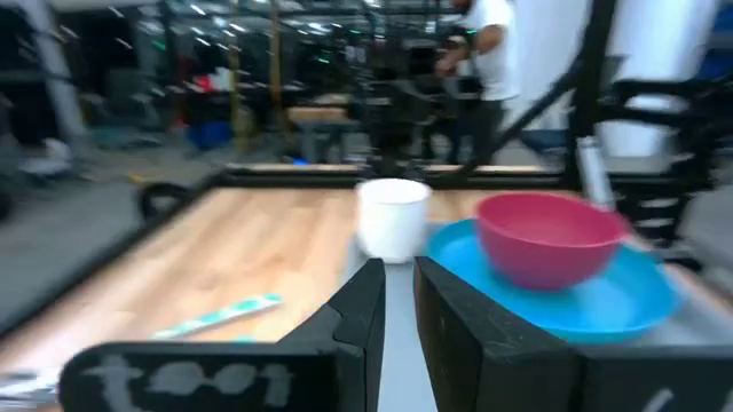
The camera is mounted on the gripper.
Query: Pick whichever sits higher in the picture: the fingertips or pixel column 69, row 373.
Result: the fingertips
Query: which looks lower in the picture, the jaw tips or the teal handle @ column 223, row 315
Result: the teal handle @ column 223, row 315
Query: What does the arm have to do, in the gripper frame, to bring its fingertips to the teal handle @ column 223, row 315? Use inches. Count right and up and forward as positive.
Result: [-6.2, -6.7, 8.4]
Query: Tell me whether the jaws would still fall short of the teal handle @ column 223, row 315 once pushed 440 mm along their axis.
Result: nope
